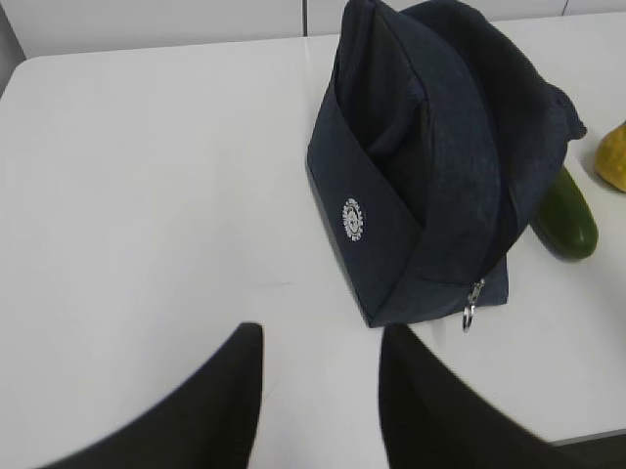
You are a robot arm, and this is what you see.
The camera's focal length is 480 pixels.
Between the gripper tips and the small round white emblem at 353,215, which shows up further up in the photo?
the small round white emblem at 353,215
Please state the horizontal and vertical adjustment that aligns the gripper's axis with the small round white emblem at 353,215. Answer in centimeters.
right by 2.8 centimeters, then down by 6.2 centimeters
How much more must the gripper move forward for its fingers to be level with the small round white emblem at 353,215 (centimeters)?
25.5 centimeters
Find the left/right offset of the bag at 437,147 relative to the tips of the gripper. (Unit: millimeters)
right by 64 millimeters
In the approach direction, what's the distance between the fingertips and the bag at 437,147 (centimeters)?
15.8 centimeters
